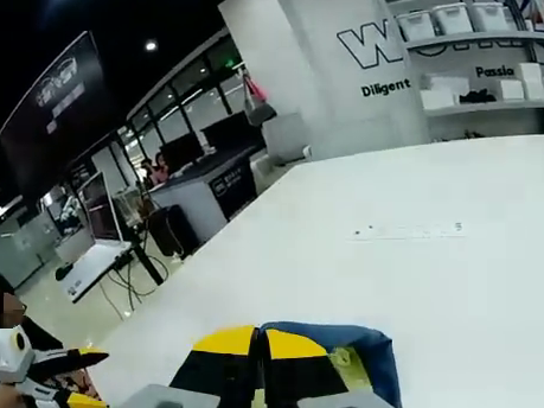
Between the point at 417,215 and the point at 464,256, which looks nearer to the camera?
the point at 464,256

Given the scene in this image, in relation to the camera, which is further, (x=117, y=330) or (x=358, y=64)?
(x=358, y=64)

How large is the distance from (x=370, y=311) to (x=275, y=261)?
265 millimetres

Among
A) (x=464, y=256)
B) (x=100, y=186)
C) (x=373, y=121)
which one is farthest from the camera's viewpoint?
(x=373, y=121)

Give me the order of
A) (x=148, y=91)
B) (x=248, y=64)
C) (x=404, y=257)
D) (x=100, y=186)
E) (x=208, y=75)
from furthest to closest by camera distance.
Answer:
(x=148, y=91) → (x=208, y=75) → (x=248, y=64) → (x=100, y=186) → (x=404, y=257)

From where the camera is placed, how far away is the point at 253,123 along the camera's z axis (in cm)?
263.1

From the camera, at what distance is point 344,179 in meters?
0.85

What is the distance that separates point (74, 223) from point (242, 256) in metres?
4.30

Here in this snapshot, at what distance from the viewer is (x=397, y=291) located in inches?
13.56

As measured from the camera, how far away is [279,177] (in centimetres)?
229.7

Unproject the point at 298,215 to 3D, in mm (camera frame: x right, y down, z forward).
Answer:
(77, 33, 728)

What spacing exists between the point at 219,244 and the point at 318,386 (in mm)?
710

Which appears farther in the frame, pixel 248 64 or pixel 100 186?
pixel 248 64

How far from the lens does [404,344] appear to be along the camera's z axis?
25.7cm

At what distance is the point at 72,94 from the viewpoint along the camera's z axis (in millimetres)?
491

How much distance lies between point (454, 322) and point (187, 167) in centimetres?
312.1

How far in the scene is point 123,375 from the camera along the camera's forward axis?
1.132 feet

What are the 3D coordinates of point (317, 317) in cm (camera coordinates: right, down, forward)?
(7.4, 18.0, 36.6)

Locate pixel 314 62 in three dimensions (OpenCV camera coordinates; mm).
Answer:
(471, -1500, 2317)

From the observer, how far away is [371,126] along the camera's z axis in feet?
3.52

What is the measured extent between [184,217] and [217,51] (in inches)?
105.30

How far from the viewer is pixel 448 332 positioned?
0.774 feet

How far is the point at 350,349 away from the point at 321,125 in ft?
8.02
